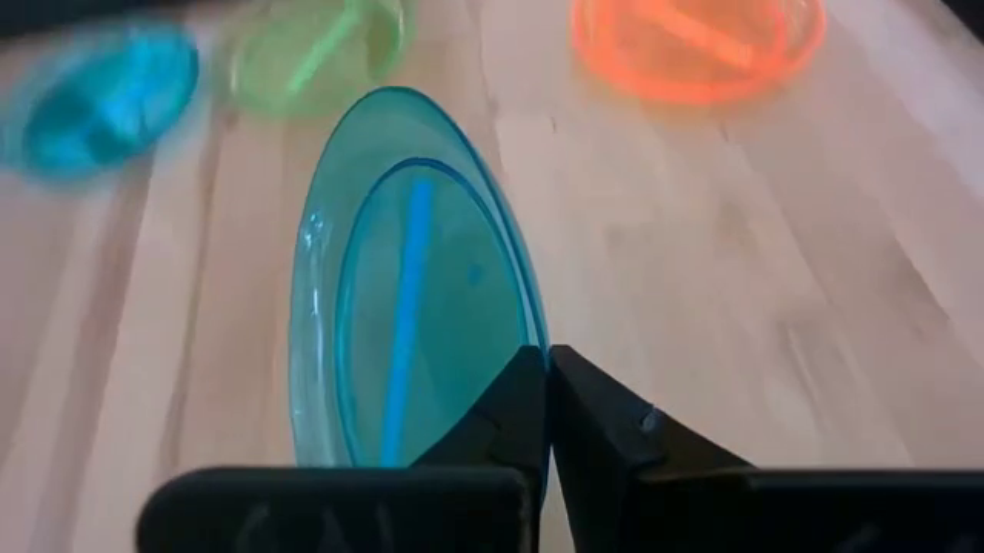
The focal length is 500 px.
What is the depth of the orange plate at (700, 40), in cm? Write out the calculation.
Physical size ≈ 14.6 cm
Opposite edges: (577, 53), (814, 53)
Size in pixels = 814 - 577 = 237 px
Distance from the camera = focal length · physical size / size in pixels = 500 · 14.6 / 237 = 30.8 cm
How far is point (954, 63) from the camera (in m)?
0.292
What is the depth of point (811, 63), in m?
0.305
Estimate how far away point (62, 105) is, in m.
0.374
